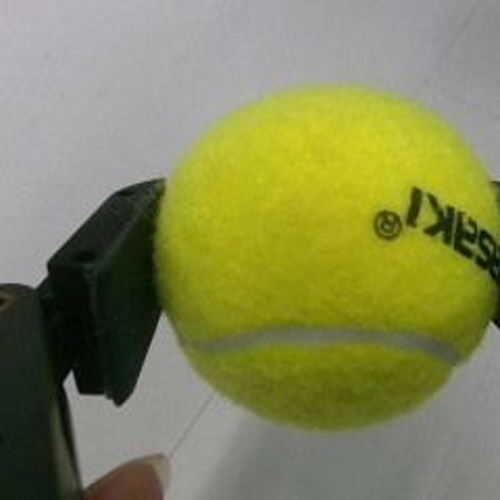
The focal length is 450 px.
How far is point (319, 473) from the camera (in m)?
0.173
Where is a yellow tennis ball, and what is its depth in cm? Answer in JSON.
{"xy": [330, 244], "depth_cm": 7.6}
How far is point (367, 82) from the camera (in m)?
0.257
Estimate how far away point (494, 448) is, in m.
0.180
